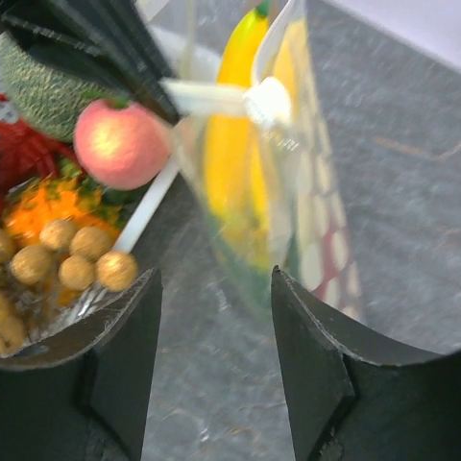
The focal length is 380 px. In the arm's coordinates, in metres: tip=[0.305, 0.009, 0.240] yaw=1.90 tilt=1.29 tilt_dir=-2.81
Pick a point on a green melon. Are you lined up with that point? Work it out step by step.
Green melon: pixel (48, 98)
Going straight down, the gripper lands at: (218, 351)
Error right in the picture ~ -0.137 m
Error up in the picture ~ 0.181 m
Picture right, in the arm's axes = (cos(yaw), sin(yaw)) = (cos(1.90), sin(1.90)) = (-0.323, 0.946)
Picture up, in the arm's axes = (-sin(yaw), cos(yaw)) = (-0.946, -0.323)
Move = error right * picture right + error up * picture up = -0.137 * (-0.323, 0.946) + 0.181 * (-0.946, -0.323) = (-0.127, -0.188) m
Target = tip + move = (0.305, 0.009) + (-0.127, -0.188) = (0.178, -0.179) m
Length of the move = sqrt((-0.127)**2 + (-0.188)**2) = 0.227 m
Lined up (within 0.02 m)? 0.227 >= 0.02, so no
